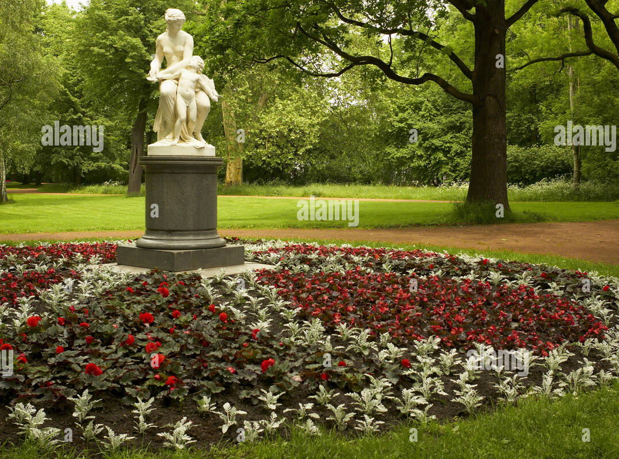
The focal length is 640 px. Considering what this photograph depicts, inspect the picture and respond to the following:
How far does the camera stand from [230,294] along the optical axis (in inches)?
288

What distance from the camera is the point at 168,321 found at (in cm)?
590

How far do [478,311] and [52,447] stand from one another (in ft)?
14.7

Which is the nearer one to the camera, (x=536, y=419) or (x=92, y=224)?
(x=536, y=419)

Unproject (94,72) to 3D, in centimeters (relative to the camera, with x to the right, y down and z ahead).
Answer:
(-1158, -846, 3469)

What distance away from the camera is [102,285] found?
7436mm

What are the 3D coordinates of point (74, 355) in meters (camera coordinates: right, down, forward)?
(-1.84, 0.99, 5.02)

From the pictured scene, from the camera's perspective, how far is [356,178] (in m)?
45.5

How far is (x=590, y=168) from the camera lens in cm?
3004

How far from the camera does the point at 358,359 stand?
542 cm

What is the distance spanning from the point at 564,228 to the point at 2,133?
22.3 m

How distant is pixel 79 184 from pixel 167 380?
46.8 meters

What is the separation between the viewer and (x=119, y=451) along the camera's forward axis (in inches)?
148

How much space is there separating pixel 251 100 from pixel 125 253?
28520mm

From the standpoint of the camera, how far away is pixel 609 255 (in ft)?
38.7

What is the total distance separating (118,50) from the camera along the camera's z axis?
34001 millimetres

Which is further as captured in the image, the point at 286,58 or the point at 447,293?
the point at 286,58

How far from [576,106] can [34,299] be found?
30.2m

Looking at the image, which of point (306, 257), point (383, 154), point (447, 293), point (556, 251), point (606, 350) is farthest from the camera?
point (383, 154)

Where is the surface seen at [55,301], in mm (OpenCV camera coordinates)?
(-2642, 746, 6691)

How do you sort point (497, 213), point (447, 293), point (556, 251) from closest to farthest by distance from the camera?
point (447, 293) < point (556, 251) < point (497, 213)

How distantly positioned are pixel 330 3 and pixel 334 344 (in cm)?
1284

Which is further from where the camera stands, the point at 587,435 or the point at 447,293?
the point at 447,293
